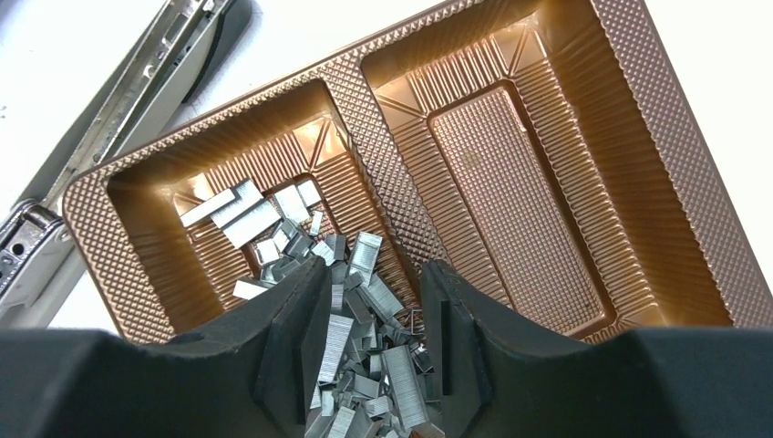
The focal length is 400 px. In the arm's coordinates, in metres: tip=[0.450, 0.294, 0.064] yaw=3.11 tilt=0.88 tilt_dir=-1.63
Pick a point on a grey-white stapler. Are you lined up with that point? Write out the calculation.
Grey-white stapler: at (128, 109)
Going straight down, the gripper lands at: (374, 256)
Error right in the image ≈ -0.112 m
Error up in the image ≈ 0.068 m
Image right, in the arm's axes = (cos(yaw), sin(yaw)) = (cos(3.11), sin(3.11)) = (-1.000, 0.032)
Image up, in the arm's axes = (-sin(yaw), cos(yaw)) = (-0.032, -1.000)
Move = error right · image right + error up · image up = -0.112 · (-1.000, 0.032) + 0.068 · (-0.032, -1.000) = (0.110, -0.072) m
Target = tip + move = (0.450, 0.294) + (0.110, -0.072) = (0.560, 0.222) m
Distance to move = √(0.110² + (-0.072)²) = 0.131 m
Lined up (within 0.02 m)? 0.131 ≥ 0.02, so no
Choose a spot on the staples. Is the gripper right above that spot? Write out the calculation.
Staples: at (365, 315)
Going straight down, the gripper lands at: (374, 256)
Error right in the image ≈ -0.004 m
Error up in the image ≈ -0.027 m
Image right, in the arm's axes = (cos(yaw), sin(yaw)) = (cos(3.11), sin(3.11)) = (-1.000, 0.032)
Image up, in the arm's axes = (-sin(yaw), cos(yaw)) = (-0.032, -1.000)
Move = error right · image right + error up · image up = -0.004 · (-1.000, 0.032) + (-0.027) · (-0.032, -1.000) = (0.005, 0.027) m
Target = tip + move = (0.450, 0.294) + (0.005, 0.027) = (0.455, 0.321) m
Distance to move = √(0.005² + 0.027²) = 0.027 m
Lined up (within 0.02 m)? 0.027 ≥ 0.02, so no
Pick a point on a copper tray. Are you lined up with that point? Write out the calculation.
Copper tray: at (369, 119)
Going straight down, the gripper lands at: (374, 256)
Error right in the image ≈ -0.002 m
Error up in the image ≈ 0.057 m
Image right, in the arm's axes = (cos(yaw), sin(yaw)) = (cos(3.11), sin(3.11)) = (-1.000, 0.032)
Image up, in the arm's axes = (-sin(yaw), cos(yaw)) = (-0.032, -1.000)
Move = error right · image right + error up · image up = -0.002 · (-1.000, 0.032) + 0.057 · (-0.032, -1.000) = (0.000, -0.057) m
Target = tip + move = (0.450, 0.294) + (0.000, -0.057) = (0.450, 0.237) m
Distance to move = √(0.000² + (-0.057)²) = 0.057 m
Lined up (within 0.02 m)? 0.057 ≥ 0.02, so no
